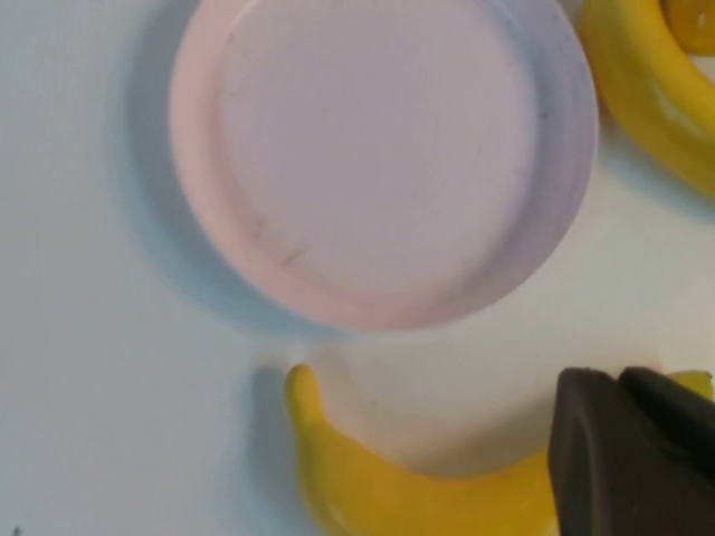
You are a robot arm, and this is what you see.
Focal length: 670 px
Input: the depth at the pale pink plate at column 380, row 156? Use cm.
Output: 30.5
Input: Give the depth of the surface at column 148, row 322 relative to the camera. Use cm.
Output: 28.3
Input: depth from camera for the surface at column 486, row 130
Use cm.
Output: 30.8
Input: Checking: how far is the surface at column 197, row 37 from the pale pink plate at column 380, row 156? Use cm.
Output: 9.7
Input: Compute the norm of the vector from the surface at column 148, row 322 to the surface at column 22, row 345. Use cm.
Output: 4.9
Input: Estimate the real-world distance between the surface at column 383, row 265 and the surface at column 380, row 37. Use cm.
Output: 10.9
